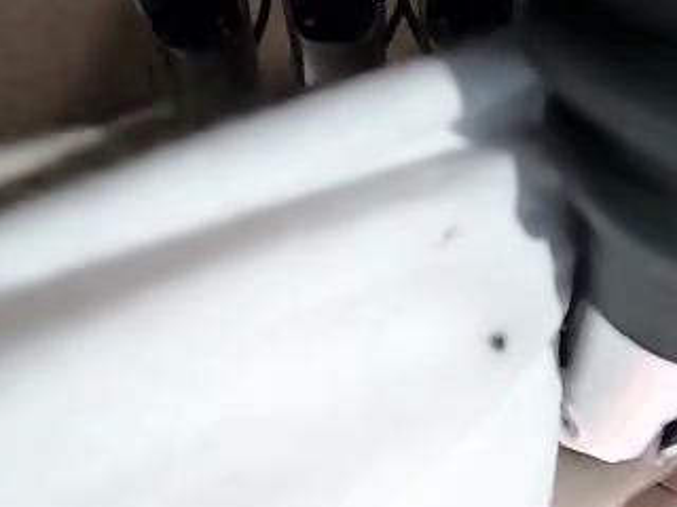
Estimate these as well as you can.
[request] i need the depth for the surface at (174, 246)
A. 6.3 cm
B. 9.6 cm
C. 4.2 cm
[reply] B
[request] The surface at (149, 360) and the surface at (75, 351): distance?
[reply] 1.0 cm
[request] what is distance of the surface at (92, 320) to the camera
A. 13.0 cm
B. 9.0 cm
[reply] B
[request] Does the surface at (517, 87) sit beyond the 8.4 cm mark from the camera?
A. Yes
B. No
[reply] A
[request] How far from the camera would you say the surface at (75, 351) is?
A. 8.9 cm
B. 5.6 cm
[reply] A
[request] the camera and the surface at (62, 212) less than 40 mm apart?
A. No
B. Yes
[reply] A
